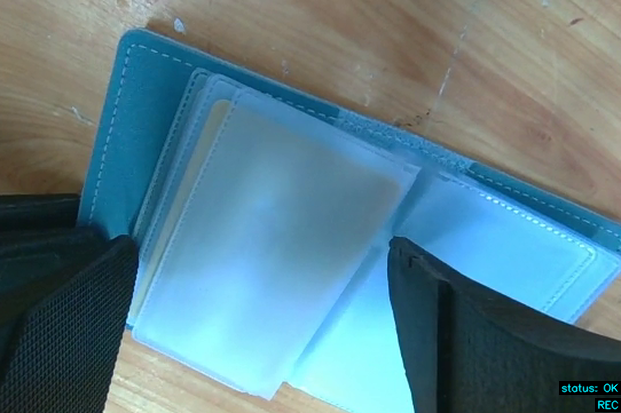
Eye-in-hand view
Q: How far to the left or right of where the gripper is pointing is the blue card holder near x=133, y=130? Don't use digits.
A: three centimetres to the left
